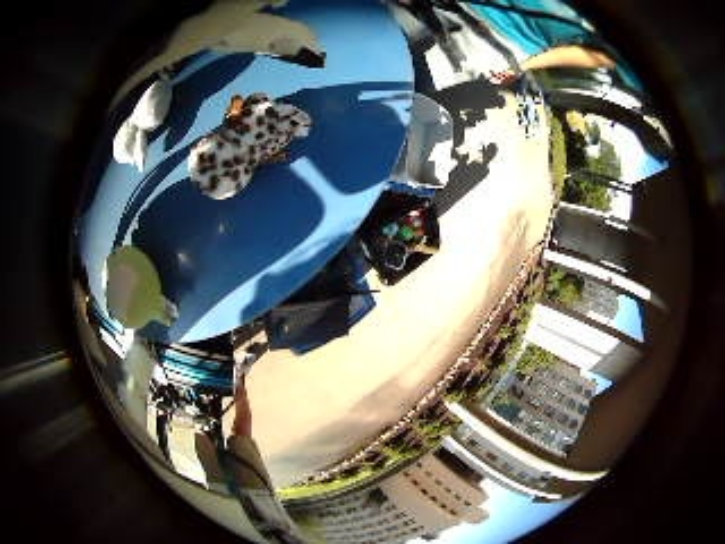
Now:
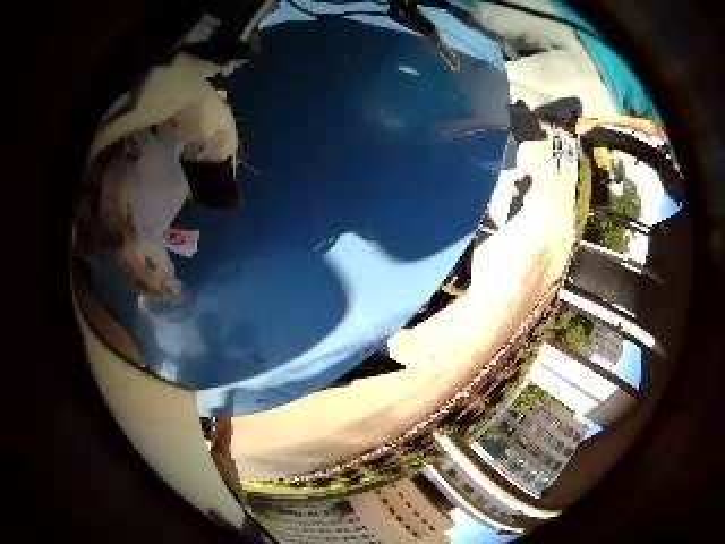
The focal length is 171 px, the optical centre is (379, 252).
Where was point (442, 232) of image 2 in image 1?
[366, 177]
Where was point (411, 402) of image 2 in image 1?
[414, 370]
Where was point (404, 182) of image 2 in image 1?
[341, 157]
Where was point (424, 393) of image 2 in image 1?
[425, 359]
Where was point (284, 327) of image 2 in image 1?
[296, 223]
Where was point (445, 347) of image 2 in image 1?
[435, 311]
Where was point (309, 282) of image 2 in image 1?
[306, 200]
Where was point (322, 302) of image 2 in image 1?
[313, 210]
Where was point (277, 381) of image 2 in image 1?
[291, 264]
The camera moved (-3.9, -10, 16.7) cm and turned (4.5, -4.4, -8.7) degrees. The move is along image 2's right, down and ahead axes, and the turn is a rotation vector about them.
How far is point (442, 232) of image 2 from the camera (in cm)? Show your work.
Match in image 1: (366, 177)
Lens distortion: small
Without the rotation = (366, 177) rotated by (-4.5, 4.4, 8.7) degrees = (389, 192)
Shift in x = 389 - 442 = -53 px
Pixels from centre = 389 - 379 = 10 px
Depth = (focal length * move right - pixels from centre * move ahead) / shift = (171 * (-3.9) - 10 * 16.7) / (-53) = (-666.9 - 167) / (-53) = -833.9 / (-53) = 15.7 cm
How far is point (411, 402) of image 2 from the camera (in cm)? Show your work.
Match in image 1: (414, 370)
Lens distortion: too large to triangulate
Depth by eye ≈ 193.5 cm
